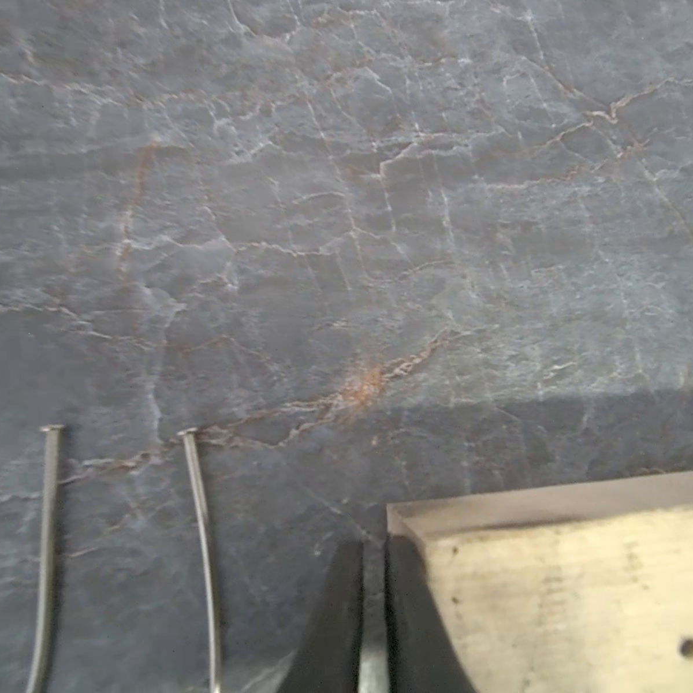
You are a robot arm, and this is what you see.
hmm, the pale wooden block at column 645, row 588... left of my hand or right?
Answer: right
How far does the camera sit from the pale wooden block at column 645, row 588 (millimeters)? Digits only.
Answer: 98
